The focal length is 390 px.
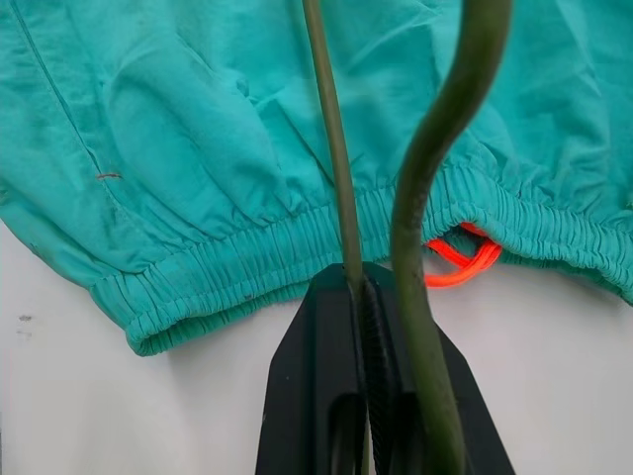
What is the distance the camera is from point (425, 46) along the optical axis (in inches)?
4.53

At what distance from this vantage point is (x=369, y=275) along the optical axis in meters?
0.083

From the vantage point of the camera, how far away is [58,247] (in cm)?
11.3

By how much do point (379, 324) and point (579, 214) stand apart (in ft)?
0.362

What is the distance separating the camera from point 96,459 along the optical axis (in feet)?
0.435

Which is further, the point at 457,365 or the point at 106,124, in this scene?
the point at 106,124

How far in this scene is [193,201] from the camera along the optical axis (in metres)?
0.114

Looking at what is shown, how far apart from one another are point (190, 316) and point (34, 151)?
0.069 m

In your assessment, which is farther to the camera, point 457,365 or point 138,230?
point 138,230

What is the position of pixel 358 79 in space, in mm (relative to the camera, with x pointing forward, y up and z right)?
(119, 49, 15)

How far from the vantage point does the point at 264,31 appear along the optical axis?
4.85 inches

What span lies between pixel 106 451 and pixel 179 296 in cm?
7.0

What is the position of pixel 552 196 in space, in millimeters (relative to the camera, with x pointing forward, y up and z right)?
(136, 15, 85)

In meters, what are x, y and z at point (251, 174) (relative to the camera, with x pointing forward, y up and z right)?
(0.112, 0.018, -0.017)

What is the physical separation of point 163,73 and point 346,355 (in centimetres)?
9.9

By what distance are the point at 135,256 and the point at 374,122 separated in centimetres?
8.0

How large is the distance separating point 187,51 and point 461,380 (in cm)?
11.7

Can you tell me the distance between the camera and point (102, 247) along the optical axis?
11.1cm

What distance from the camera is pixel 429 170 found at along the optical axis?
5.5 cm

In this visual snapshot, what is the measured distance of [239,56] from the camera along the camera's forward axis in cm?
12.4
